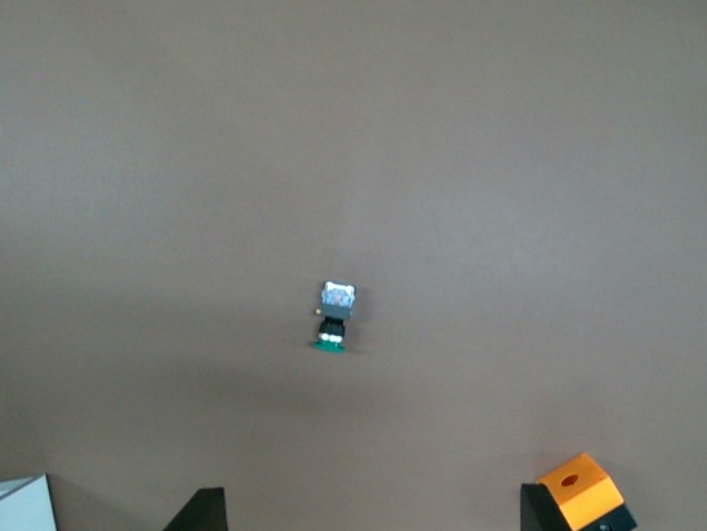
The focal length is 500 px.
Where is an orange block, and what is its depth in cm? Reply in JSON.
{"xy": [586, 494], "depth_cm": 52.5}
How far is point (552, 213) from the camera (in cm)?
57.2
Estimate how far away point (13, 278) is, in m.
0.578
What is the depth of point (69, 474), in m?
0.599
